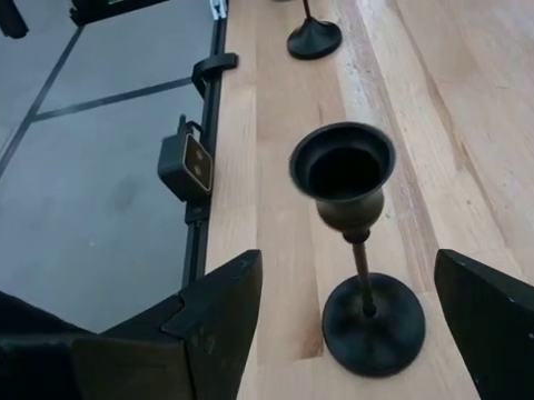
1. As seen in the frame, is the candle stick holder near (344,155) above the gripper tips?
yes
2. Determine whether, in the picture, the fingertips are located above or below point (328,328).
above
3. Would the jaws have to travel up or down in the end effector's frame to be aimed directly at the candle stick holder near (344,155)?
up
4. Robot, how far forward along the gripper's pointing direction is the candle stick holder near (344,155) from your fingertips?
0.026 meters
